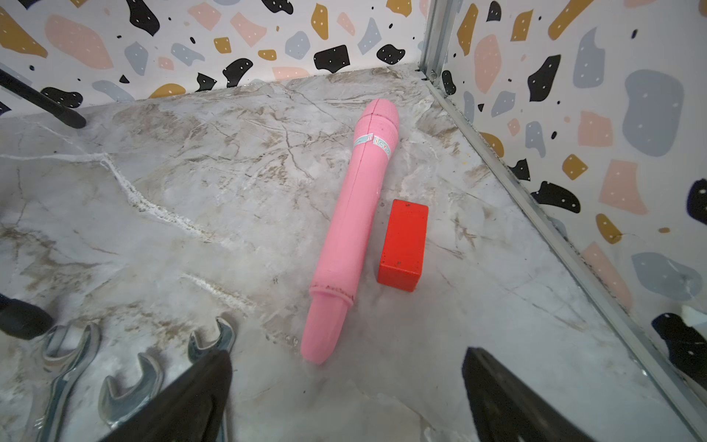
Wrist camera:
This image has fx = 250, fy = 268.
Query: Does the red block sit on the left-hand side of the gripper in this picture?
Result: nope
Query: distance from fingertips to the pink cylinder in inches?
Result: 3.7
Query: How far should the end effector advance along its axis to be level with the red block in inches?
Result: 3.5
